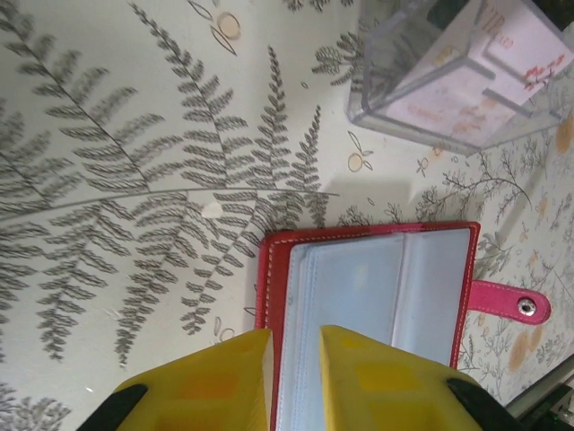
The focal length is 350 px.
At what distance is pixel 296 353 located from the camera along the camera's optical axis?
13.8 cm

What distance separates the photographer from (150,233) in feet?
0.344

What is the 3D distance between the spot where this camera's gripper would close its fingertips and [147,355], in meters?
0.051

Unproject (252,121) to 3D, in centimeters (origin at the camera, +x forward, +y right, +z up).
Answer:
(11.9, -1.3, 3.2)

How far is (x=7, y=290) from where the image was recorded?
87 mm

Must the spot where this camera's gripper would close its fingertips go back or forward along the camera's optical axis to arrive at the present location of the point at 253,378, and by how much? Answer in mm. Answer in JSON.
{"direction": "back", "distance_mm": 28}

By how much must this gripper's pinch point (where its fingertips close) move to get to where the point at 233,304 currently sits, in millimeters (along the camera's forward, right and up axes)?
(33, -22, 2)

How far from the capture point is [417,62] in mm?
130

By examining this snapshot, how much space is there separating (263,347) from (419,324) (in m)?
0.139

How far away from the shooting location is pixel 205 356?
74 mm

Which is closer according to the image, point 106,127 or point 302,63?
point 106,127

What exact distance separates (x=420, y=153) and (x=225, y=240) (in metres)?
0.113

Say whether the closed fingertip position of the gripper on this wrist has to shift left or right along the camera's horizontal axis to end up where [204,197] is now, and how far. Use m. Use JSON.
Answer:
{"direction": "left", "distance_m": 0.029}

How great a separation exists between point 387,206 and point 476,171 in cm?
8.7

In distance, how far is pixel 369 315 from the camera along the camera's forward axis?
159 mm

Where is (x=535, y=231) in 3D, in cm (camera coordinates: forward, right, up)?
(29.6, 21.0, -1.3)

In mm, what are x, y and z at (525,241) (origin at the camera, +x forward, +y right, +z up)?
(285, 193, -21)

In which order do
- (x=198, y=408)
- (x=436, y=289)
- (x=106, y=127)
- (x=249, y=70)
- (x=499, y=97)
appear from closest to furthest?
1. (x=198, y=408)
2. (x=106, y=127)
3. (x=249, y=70)
4. (x=499, y=97)
5. (x=436, y=289)

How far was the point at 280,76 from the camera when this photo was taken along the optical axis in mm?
122

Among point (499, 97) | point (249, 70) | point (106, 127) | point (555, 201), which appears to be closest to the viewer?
point (106, 127)

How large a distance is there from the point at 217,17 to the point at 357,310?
0.124m

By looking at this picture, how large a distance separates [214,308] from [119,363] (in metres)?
0.033

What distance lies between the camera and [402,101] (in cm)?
14.0

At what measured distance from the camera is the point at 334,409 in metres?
0.061

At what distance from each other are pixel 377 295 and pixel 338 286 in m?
0.026

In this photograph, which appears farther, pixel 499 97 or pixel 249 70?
pixel 499 97

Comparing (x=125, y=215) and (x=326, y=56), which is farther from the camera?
(x=326, y=56)
